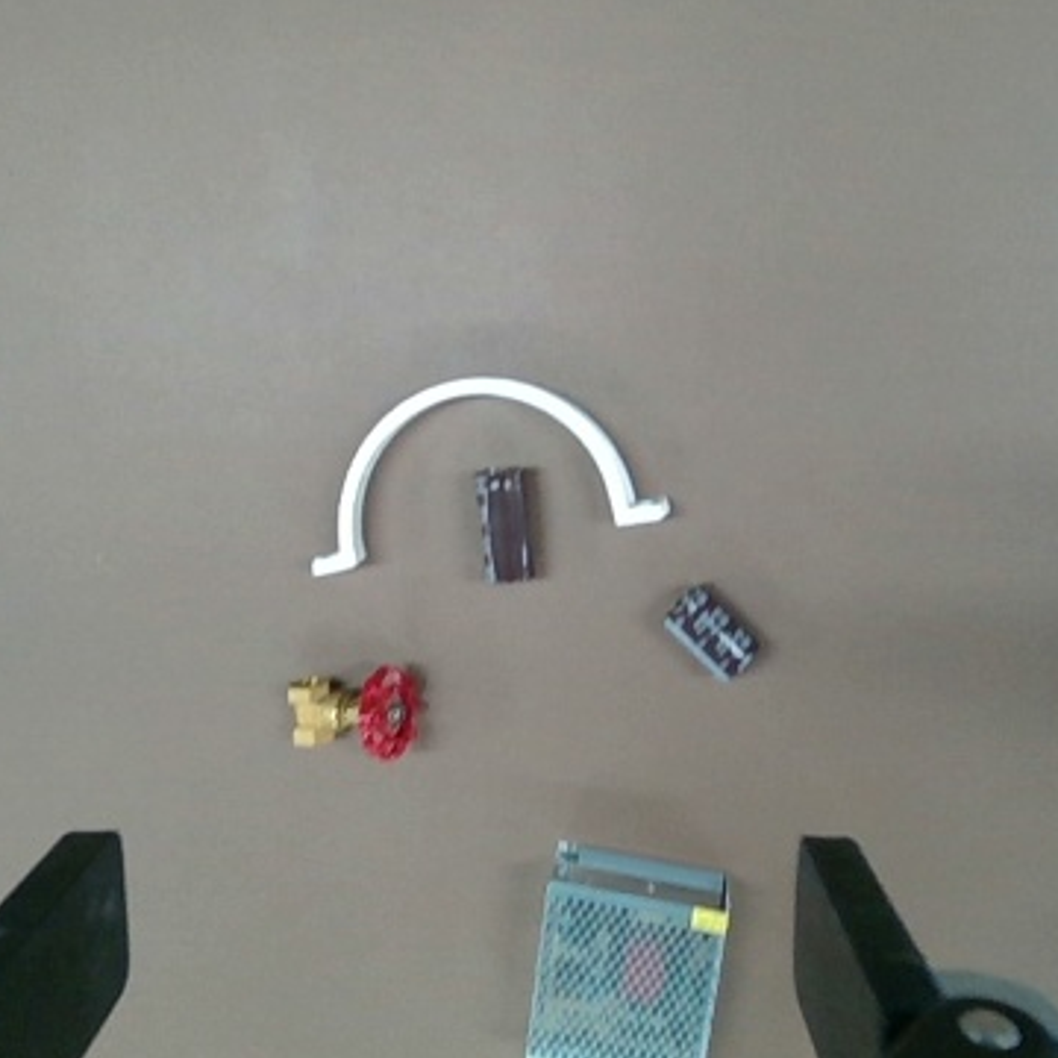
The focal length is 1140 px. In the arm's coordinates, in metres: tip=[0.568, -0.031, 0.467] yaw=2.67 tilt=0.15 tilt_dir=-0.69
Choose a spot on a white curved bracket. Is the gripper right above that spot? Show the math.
White curved bracket: at (630, 509)
Spot straight below the gripper: (643, 533)
Error right in the picture ≈ -0.005 m
Error up in the picture ≈ 0.016 m
Picture right, in the arm's axes = (cos(yaw), sin(yaw)) = (cos(2.67), sin(2.67)) = (-0.891, 0.454)
Picture up, in the arm's axes = (-sin(yaw), cos(yaw)) = (-0.454, -0.891)
Move = error right * picture right + error up * picture up = -0.005 * (-0.891, 0.454) + 0.016 * (-0.454, -0.891) = (-0.003, -0.017) m
Target = tip + move = (0.568, -0.031) + (-0.003, -0.017) = (0.565, -0.048) m
Length of the move = sqrt((-0.003)^2 + (-0.017)^2) = 0.017 m
Lined up (within 0.02 m)? 0.017 < 0.02, so yes
